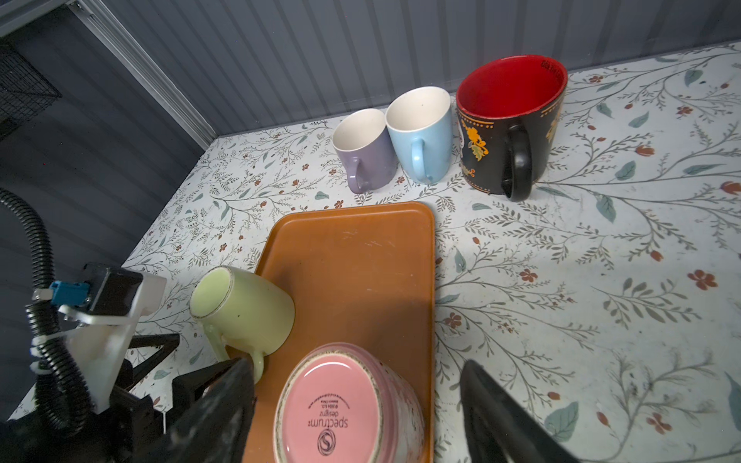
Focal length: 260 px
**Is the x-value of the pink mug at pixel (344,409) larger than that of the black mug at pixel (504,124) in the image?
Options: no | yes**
no

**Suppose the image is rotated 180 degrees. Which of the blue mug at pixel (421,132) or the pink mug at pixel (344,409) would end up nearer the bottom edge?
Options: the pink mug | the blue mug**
the blue mug

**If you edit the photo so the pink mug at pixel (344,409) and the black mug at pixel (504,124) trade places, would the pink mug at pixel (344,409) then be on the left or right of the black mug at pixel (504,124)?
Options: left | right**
right

